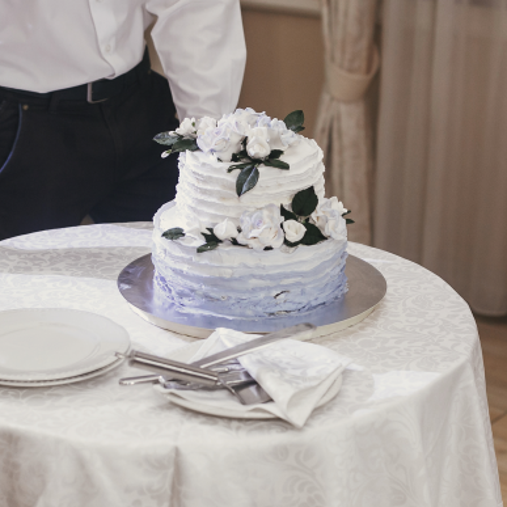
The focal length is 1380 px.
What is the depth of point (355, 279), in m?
1.969
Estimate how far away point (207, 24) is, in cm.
252.6
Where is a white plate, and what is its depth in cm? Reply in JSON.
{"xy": [36, 345], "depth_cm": 174.3}
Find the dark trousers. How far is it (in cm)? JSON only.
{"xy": [60, 156], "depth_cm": 251.8}
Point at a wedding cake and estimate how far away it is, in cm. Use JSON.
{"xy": [249, 222], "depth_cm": 175.9}
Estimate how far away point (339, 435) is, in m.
1.604
